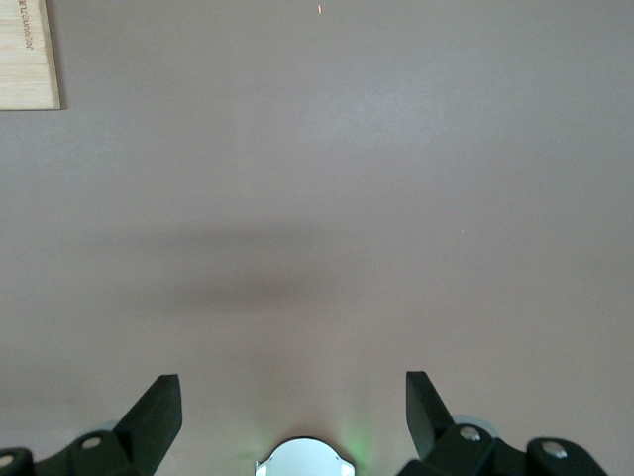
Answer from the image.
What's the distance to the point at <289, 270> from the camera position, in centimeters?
66.3 cm

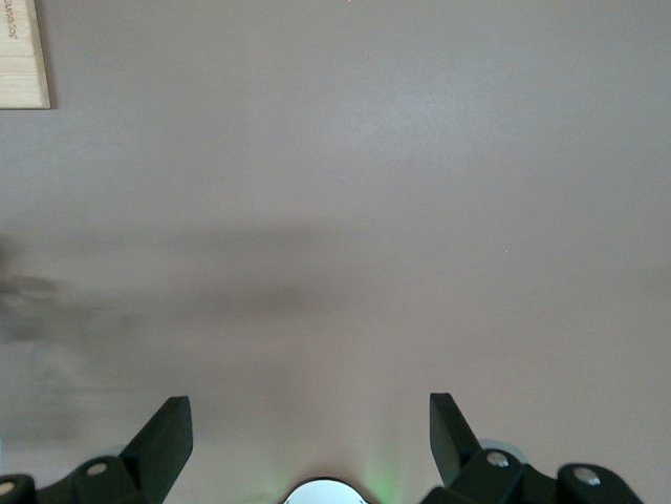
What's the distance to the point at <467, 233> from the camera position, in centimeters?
59.7 cm

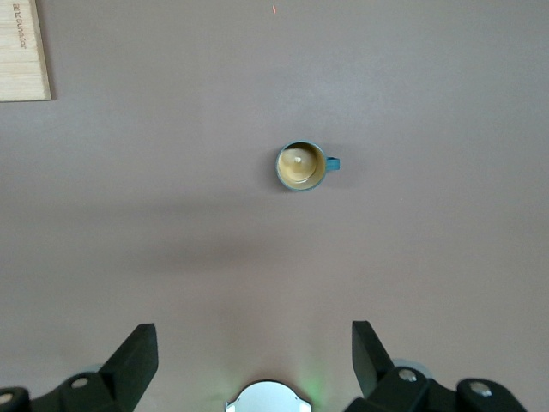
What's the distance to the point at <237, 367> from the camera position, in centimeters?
72.6 cm

